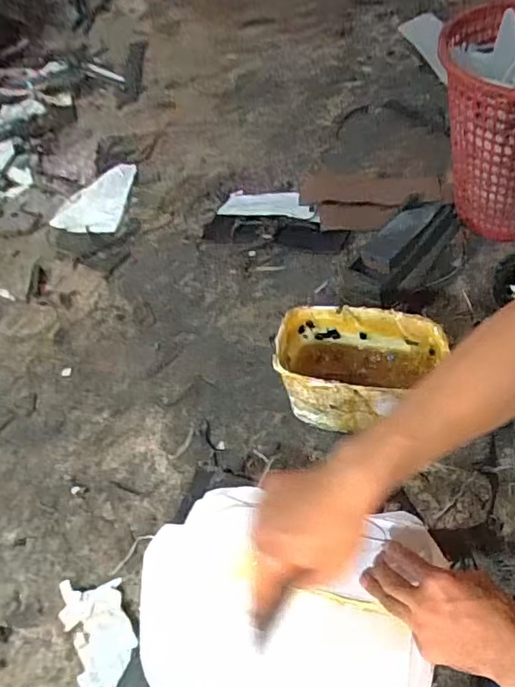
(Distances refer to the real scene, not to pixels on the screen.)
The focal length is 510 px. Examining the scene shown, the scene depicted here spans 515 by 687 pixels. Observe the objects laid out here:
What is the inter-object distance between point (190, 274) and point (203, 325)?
0.370 ft

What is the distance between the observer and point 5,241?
42.94 inches

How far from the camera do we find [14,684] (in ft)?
1.898

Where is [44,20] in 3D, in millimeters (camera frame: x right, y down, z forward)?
(-448, -716, 1591)

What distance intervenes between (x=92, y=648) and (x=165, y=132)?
977mm

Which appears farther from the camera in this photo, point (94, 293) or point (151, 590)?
point (94, 293)

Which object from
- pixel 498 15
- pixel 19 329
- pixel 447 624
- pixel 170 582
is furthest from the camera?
pixel 19 329

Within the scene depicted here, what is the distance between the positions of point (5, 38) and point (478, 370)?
1.484 metres

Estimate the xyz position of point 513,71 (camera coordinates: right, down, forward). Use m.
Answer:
(0.330, -0.328, 0.669)

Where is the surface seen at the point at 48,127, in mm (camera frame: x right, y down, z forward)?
(-382, -403, 1317)

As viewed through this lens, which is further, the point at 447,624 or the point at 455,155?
the point at 455,155

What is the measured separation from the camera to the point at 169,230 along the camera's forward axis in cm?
102.2

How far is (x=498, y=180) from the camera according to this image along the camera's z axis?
733mm

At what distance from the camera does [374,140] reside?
40.86 inches

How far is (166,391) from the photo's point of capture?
0.787 m

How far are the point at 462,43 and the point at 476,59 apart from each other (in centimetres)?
3.1

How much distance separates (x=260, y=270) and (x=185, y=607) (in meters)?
0.556

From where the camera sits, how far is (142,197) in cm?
110.3

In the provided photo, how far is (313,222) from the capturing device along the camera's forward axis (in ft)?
3.055

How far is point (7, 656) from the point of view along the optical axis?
23.57 inches

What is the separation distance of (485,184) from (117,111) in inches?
32.52

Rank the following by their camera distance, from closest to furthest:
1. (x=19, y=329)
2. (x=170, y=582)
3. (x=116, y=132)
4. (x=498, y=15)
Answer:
(x=170, y=582) < (x=498, y=15) < (x=19, y=329) < (x=116, y=132)

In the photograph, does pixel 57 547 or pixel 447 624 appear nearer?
pixel 447 624
